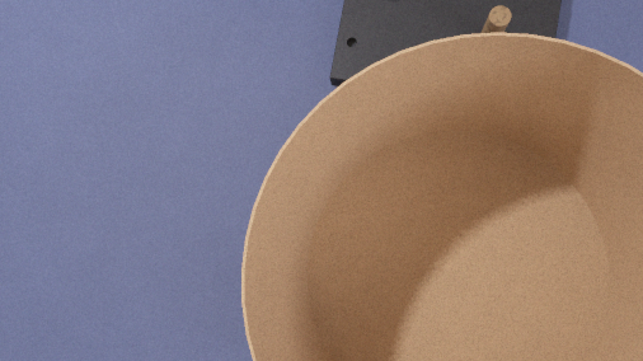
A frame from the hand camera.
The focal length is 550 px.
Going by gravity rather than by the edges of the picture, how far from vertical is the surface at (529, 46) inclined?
1°.
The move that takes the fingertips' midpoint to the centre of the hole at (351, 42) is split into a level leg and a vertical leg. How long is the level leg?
19 cm.
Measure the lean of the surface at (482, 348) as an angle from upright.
90°.
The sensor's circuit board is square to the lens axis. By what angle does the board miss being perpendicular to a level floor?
80°.
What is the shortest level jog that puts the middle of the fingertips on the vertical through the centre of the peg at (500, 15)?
21 cm.
